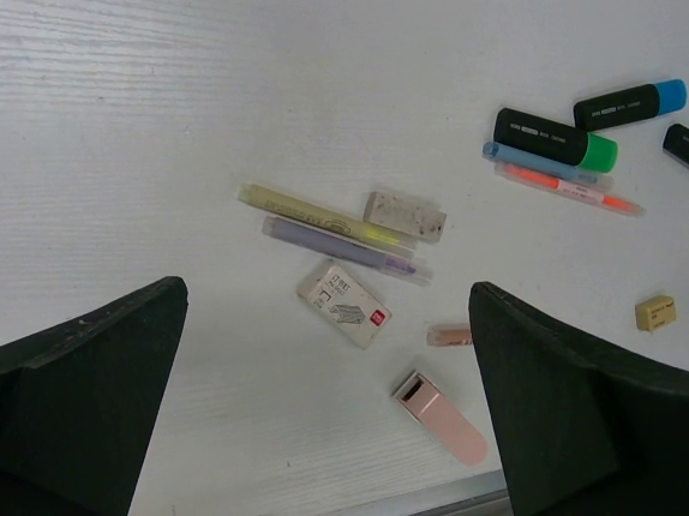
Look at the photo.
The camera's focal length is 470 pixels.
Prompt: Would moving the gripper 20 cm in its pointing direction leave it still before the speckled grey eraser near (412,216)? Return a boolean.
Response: False

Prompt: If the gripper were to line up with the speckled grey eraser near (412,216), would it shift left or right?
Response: Right

